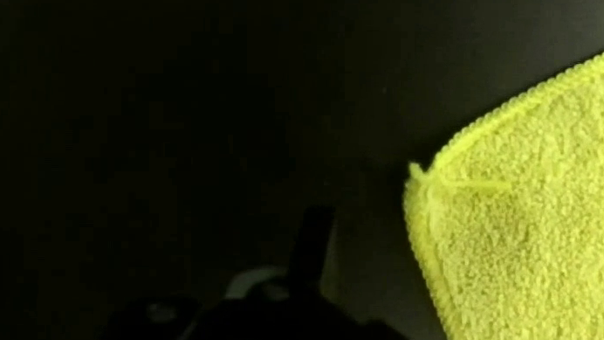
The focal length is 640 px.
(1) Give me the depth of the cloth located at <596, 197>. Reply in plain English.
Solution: I'd say 18.9 centimetres.
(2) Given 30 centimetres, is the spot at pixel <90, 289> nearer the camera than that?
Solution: yes
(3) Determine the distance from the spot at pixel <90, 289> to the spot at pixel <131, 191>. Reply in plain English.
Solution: Around 3.0 centimetres.
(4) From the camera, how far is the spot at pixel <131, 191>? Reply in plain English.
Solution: About 19.0 centimetres from the camera.
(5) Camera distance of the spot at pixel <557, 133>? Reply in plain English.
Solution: Around 18.7 centimetres.
